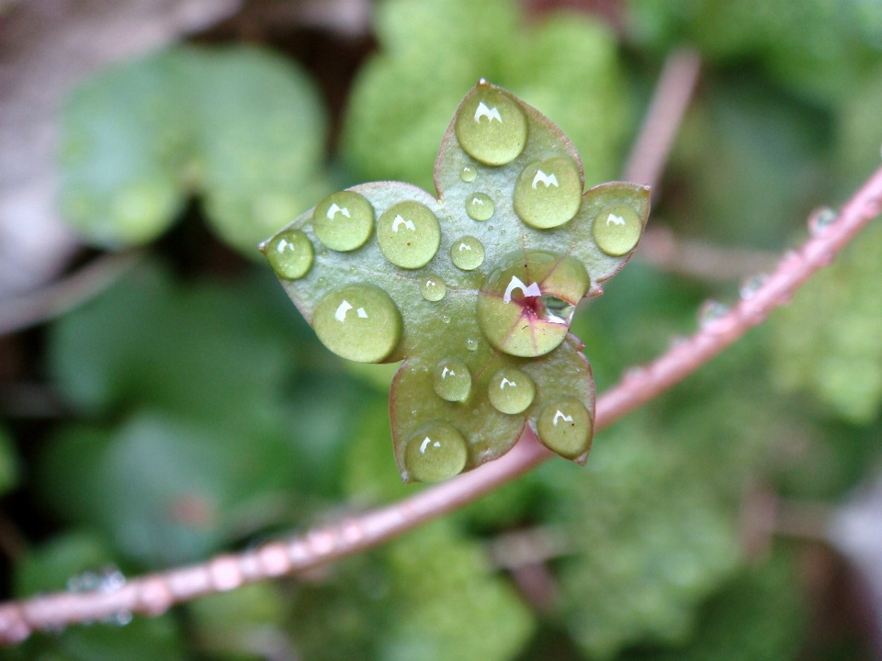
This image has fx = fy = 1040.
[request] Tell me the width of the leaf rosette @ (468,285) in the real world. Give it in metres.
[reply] About 0.018 meters across.
